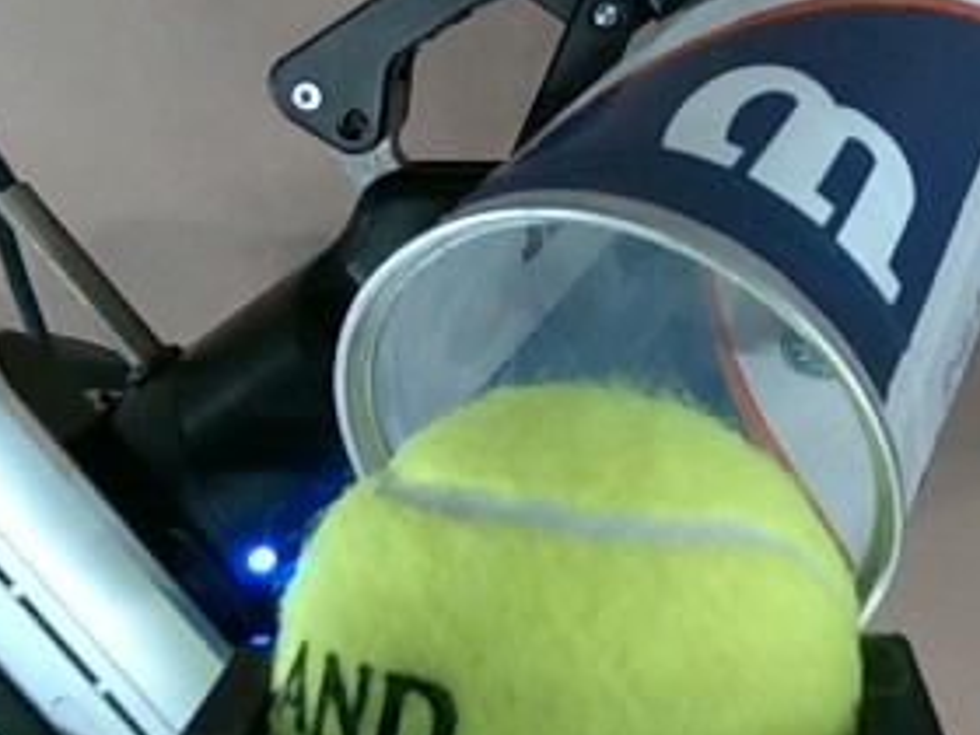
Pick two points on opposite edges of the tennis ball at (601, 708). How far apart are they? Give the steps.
True size ~ 5.5 cm
Endpoints: (278, 708), (855, 708)
Size in pixels = 855 - 278 = 577 px
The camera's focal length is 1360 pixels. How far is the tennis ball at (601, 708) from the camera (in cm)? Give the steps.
Distance = focal length * true size / size in pixels = 1360 * 5.5 / 577 = 13.0 cm
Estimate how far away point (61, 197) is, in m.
0.520
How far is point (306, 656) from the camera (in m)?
0.128
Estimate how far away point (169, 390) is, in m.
0.253
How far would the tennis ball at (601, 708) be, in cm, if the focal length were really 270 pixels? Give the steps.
Distance = focal length * true size / size in pixels = 270 * 5.5 / 577 = 2.6 cm
